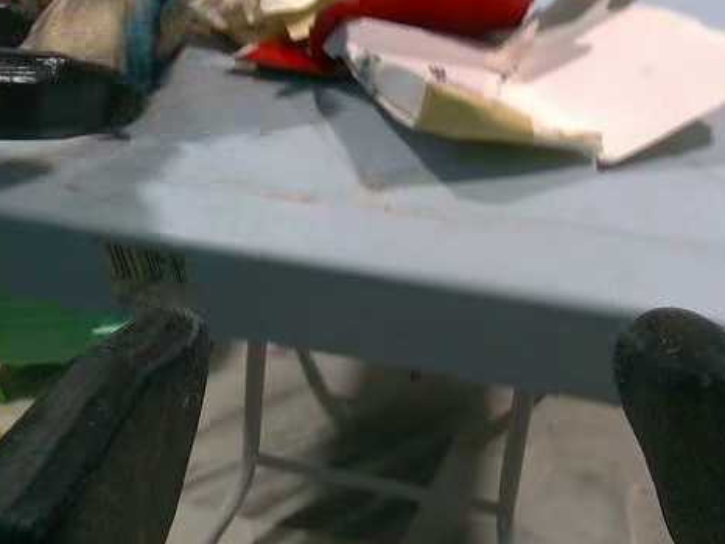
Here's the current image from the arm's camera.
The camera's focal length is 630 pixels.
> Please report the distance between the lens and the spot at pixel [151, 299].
21cm.
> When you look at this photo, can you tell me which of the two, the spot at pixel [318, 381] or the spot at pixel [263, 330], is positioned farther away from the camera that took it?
The spot at pixel [318, 381].
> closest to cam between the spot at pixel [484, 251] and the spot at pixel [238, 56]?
The spot at pixel [484, 251].
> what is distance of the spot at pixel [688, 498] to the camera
8cm.
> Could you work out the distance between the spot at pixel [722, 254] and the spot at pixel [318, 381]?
97cm.
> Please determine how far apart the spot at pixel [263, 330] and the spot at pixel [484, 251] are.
8cm.
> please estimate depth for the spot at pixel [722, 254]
19cm.
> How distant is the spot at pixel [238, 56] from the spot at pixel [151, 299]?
14cm.
